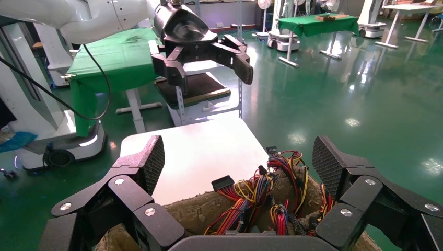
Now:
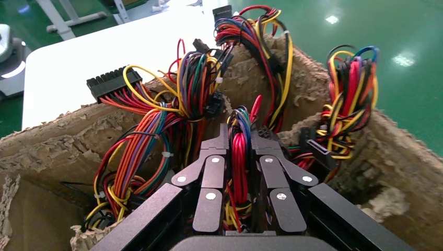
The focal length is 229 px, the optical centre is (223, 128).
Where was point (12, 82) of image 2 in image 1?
[84, 149]
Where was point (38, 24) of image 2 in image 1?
[110, 107]
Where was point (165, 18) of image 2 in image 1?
[218, 124]
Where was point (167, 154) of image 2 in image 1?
[241, 222]
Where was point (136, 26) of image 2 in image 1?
[198, 128]
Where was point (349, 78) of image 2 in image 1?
[329, 198]
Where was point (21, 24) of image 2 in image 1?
[97, 105]
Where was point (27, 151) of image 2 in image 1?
[180, 210]
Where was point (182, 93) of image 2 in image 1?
[256, 193]
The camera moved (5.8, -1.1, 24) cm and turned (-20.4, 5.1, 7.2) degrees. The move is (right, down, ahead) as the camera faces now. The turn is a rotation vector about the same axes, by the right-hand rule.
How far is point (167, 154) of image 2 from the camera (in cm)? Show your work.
In image 1: (241, 222)
Lens distortion: small
With the camera's turn undone = (241, 222) rotated by (20.4, -5.1, -7.2) degrees = (226, 134)
Disparity in x = 226 - 167 = 59 px
Pixels from centre = 226 - 223 = 3 px
Depth = (focal length * move right - pixels from centre * move ahead) / disparity = (229 * 5.8 - 3 * 24) / 59 = (1328.2 - 72) / 59 = 1256.2 / 59 = 21.3 cm
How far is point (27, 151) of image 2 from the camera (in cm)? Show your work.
In image 1: (180, 210)
Lens distortion: small
With the camera's turn undone = (180, 210) rotated by (20.4, -5.1, -7.2) degrees = (167, 132)
Disparity in x = 167 - 27 = 140 px
Pixels from centre = 167 - 223 = -56 px
Depth = (focal length * move right - pixels from centre * move ahead) / disparity = (229 * 5.8 - (-56) * 24) / 140 = (1328.2 - (-1344)) / 140 = 2672.2 / 140 = 19.1 cm
